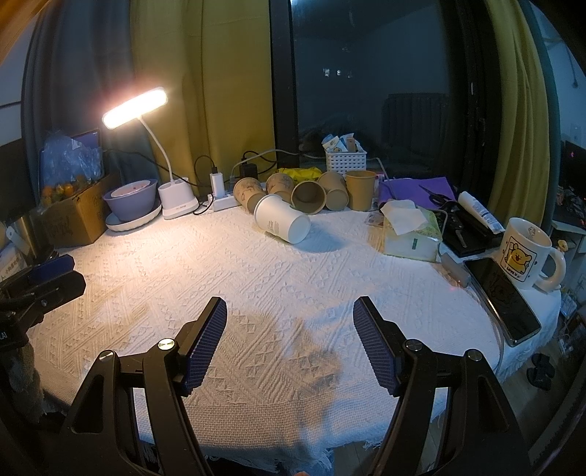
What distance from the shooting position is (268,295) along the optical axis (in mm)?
282

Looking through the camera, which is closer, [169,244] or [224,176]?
[169,244]

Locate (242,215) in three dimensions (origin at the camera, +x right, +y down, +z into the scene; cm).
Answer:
(-10.6, -5.5, 50.5)

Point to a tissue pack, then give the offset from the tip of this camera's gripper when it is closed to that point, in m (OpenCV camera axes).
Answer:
(410, 234), offset (0.174, -0.044, 0.167)

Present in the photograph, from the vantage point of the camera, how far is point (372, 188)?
45.4 centimetres

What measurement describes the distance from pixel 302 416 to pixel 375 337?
0.126 metres

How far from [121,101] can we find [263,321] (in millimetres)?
625

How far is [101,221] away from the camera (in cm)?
45.5

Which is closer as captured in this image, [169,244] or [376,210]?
[169,244]

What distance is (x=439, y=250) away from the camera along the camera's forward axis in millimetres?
296

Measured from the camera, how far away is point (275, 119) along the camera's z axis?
1.866ft

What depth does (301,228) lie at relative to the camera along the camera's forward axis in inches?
14.79

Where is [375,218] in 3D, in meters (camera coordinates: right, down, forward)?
(0.174, -0.042, 0.433)

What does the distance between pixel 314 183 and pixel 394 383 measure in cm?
44.0

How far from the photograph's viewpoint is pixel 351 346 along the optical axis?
0.678 feet

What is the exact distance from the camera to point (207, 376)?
0.181 meters

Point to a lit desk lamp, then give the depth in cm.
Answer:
(175, 201), 54.6 cm

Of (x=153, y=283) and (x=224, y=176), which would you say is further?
(x=224, y=176)

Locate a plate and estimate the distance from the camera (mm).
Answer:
(135,224), 464 mm

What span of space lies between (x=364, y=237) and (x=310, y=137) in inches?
15.49
